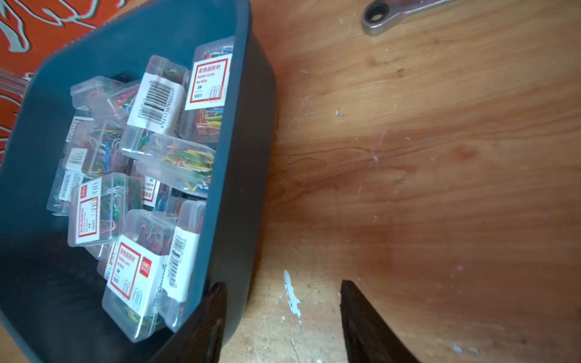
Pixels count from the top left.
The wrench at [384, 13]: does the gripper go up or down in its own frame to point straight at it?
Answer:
Up.
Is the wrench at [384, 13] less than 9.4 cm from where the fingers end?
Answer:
No.
